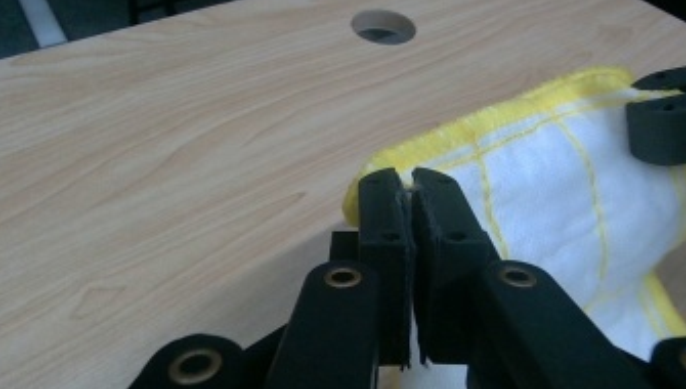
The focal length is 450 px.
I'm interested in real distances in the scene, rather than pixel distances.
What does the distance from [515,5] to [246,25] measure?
0.751 feet

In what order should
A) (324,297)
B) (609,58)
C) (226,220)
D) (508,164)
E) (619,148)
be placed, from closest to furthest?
(324,297)
(508,164)
(619,148)
(226,220)
(609,58)

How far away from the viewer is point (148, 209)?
0.220 meters

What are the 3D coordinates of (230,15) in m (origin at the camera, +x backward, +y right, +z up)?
(-0.334, -0.084, 0.134)

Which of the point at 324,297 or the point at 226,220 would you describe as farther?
the point at 226,220

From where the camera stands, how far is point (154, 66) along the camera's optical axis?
0.290 meters

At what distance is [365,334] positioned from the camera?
0.197 ft

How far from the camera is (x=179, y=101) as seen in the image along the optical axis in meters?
0.270

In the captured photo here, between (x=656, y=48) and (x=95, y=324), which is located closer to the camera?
(x=95, y=324)

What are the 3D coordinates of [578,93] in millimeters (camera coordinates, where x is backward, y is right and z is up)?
(-141, 77, 33)

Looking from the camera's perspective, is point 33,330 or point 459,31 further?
point 459,31

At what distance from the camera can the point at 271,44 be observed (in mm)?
314

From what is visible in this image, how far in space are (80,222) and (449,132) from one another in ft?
0.593

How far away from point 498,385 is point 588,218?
0.084 m

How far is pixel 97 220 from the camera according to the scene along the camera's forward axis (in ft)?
0.702

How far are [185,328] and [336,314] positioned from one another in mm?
140

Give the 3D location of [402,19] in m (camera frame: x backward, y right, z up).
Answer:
(-0.354, 0.048, 0.140)

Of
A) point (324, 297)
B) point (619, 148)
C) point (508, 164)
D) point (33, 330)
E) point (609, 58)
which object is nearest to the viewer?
point (324, 297)

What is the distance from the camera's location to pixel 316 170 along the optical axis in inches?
9.53

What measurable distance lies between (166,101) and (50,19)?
4.576 ft

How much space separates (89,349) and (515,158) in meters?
0.171

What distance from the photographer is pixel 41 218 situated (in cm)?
21.3

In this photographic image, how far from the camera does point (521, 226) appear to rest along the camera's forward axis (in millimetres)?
116
